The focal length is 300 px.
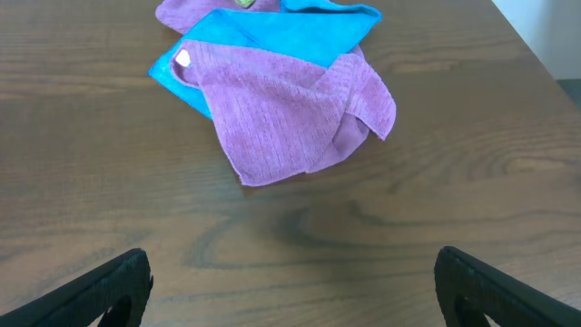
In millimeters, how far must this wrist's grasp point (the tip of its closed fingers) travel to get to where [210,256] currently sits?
207

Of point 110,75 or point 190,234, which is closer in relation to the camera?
point 190,234

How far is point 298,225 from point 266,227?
1.29 inches

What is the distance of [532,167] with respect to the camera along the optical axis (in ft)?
1.233

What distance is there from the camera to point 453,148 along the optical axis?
375mm

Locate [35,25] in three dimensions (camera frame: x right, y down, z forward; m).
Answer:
(-0.334, -0.181, 0.387)

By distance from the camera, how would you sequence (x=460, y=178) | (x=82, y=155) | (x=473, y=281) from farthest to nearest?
1. (x=460, y=178)
2. (x=82, y=155)
3. (x=473, y=281)

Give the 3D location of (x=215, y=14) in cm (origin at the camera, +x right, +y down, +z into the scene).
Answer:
(-9.5, -19.4, 38.5)

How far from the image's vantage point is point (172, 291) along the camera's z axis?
0.863 ft

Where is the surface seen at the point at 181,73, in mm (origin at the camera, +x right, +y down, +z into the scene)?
(-132, -110, 362)

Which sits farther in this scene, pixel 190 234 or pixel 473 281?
pixel 190 234

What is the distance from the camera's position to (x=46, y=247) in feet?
0.878

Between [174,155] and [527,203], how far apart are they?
41.8 cm

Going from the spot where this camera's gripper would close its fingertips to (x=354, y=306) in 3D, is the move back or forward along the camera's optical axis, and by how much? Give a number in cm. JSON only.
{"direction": "forward", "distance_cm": 18.0}

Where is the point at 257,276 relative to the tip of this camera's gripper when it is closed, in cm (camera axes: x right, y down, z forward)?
(-2.8, 7.3, 18.3)

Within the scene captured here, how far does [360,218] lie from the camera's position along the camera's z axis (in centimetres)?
31.6

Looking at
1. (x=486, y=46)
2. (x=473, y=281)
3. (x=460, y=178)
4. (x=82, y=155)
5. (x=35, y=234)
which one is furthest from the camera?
(x=486, y=46)

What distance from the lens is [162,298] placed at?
0.259 meters

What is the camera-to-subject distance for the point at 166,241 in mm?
282

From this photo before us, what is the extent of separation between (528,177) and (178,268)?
0.425 meters

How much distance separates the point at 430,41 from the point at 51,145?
1.766ft

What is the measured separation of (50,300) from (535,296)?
10.4 cm

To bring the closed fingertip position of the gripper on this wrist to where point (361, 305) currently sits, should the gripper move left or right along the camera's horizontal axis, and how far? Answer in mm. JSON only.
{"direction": "right", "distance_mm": 70}

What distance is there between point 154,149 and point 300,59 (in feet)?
0.671

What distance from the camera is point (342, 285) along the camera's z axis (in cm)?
28.3

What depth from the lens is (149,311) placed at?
0.254 m

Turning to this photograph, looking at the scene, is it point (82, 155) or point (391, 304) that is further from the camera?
point (82, 155)
